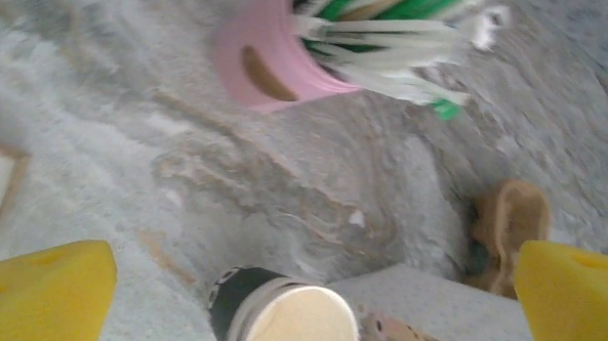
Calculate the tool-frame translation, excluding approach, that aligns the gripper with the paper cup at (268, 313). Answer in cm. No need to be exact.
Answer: Left: 3 centimeters, down: 16 centimeters
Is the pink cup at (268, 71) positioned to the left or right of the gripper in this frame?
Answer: Left
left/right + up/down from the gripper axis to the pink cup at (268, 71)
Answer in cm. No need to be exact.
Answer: Left: 3 centimeters, down: 3 centimeters
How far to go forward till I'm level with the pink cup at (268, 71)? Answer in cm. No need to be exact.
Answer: 21 centimeters
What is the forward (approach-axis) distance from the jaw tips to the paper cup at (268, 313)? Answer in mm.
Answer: 109 millimeters
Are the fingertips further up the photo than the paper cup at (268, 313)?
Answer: Yes
